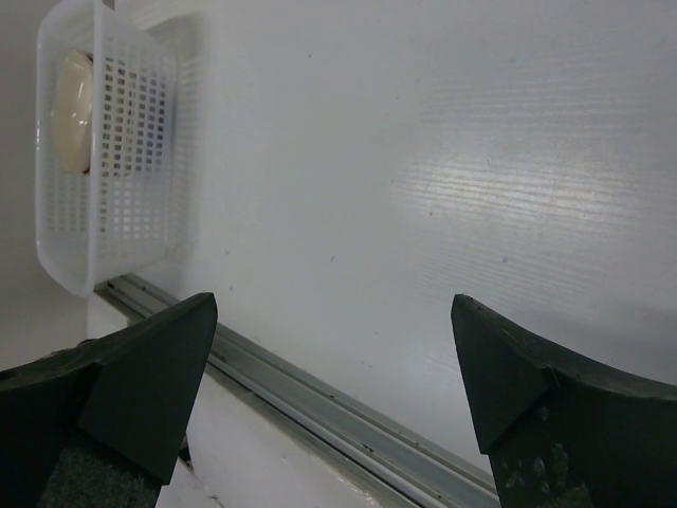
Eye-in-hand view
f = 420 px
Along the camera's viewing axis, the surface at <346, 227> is 13.2 in out.
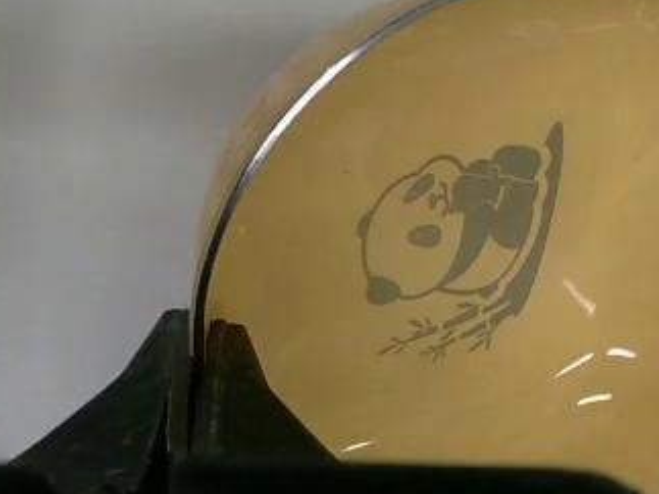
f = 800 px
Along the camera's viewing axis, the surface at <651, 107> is 7.6 in out.
